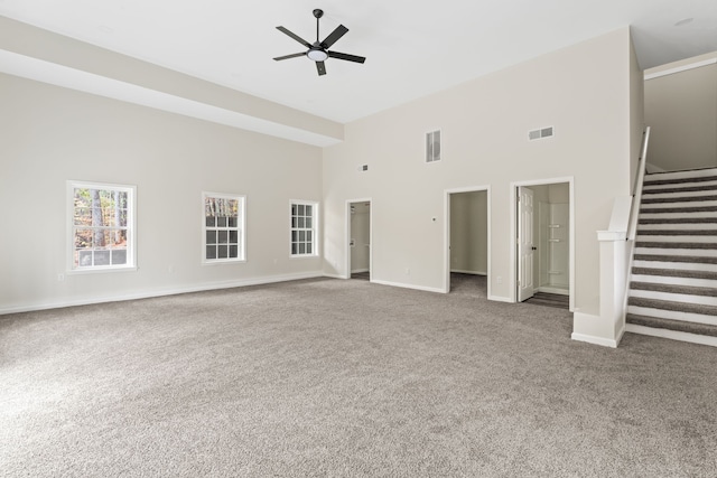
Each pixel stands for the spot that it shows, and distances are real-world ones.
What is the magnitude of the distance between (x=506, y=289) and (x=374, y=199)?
346 cm

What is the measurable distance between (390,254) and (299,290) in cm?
213

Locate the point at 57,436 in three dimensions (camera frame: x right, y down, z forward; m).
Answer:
(-1.77, 1.16, 2.00)

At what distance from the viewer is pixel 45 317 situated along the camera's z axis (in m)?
4.80

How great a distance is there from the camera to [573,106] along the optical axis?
5023 mm

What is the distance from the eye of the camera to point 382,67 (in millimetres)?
5629

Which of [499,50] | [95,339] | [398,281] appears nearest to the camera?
[95,339]

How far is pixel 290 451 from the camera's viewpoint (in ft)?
6.08

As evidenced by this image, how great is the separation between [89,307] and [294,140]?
5.39 meters

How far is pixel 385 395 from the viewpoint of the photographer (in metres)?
2.48

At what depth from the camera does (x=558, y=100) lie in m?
5.17

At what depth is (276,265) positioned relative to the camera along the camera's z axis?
8.18 metres

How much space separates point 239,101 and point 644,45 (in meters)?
6.70

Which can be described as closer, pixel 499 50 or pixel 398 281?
pixel 499 50

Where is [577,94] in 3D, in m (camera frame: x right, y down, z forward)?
(3.21, -2.12, 4.98)

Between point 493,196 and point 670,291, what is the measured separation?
2.67 meters

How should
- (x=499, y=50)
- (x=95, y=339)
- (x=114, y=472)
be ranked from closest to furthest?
(x=114, y=472), (x=95, y=339), (x=499, y=50)

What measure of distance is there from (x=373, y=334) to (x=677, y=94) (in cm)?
860

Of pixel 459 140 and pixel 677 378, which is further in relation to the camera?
pixel 459 140

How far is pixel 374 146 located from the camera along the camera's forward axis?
7836 mm

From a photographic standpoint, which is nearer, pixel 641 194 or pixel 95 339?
pixel 95 339

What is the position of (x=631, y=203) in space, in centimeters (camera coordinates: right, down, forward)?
(363, -48, 453)

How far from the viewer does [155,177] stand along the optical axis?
6371 mm
